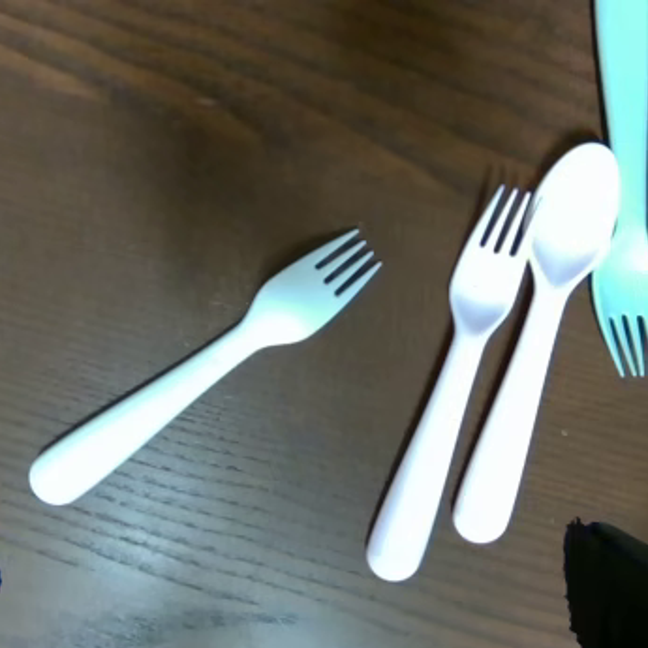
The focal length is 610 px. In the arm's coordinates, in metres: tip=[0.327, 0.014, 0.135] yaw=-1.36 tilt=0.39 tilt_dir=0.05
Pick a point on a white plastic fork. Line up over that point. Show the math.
White plastic fork: pixel (308, 292)
Going straight down, the gripper lands at: (245, 399)
Error right in the picture ≈ 0.023 m
Error up in the picture ≈ 0.042 m
Picture right, in the arm's axes = (cos(yaw), sin(yaw)) = (cos(-1.36), sin(-1.36)) = (0.209, -0.978)
Picture up, in the arm's axes = (-sin(yaw), cos(yaw)) = (0.978, 0.209)
Move = error right × picture right + error up × picture up = 0.023 × (0.209, -0.978) + 0.042 × (0.978, 0.209) = (0.046, -0.014) m
Target = tip + move = (0.327, 0.014) + (0.046, -0.014) = (0.373, 0.000) m
Length of the move = √(0.046² + (-0.014)²) = 0.048 m
Lined up before moving (within 0.02 m)? 0.048 ≥ 0.02, so no
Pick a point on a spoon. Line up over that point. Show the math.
Spoon: pixel (575, 200)
Going straight down, the gripper lands at: (245, 399)
Error right in the picture ≈ 0.125 m
Error up in the picture ≈ 0.079 m
Picture right, in the arm's axes = (cos(yaw), sin(yaw)) = (cos(-1.36), sin(-1.36)) = (0.209, -0.978)
Picture up, in the arm's axes = (-sin(yaw), cos(yaw)) = (0.978, 0.209)
Move = error right × picture right + error up × picture up = 0.125 × (0.209, -0.978) + 0.079 × (0.978, 0.209) = (0.103, -0.106) m
Target = tip + move = (0.327, 0.014) + (0.103, -0.106) = (0.430, -0.092) m
Length of the move = √(0.103² + (-0.106)²) = 0.148 m
Lined up before moving (within 0.02 m)? 0.148 ≥ 0.02, so no
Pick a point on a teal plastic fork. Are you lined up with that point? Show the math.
Teal plastic fork: pixel (620, 282)
Going straight down, the gripper lands at: (245, 399)
Error right in the picture ≈ 0.148 m
Error up in the picture ≈ 0.047 m
Picture right, in the arm's axes = (cos(yaw), sin(yaw)) = (cos(-1.36), sin(-1.36)) = (0.209, -0.978)
Picture up, in the arm's axes = (-sin(yaw), cos(yaw)) = (0.978, 0.209)
Move = error right × picture right + error up × picture up = 0.148 × (0.209, -0.978) + 0.047 × (0.978, 0.209) = (0.077, -0.135) m
Target = tip + move = (0.327, 0.014) + (0.077, -0.135) = (0.404, -0.121) m
Length of the move = √(0.077² + (-0.135)²) = 0.155 m
Lined up (within 0.02 m)? 0.155 ≥ 0.02, so no
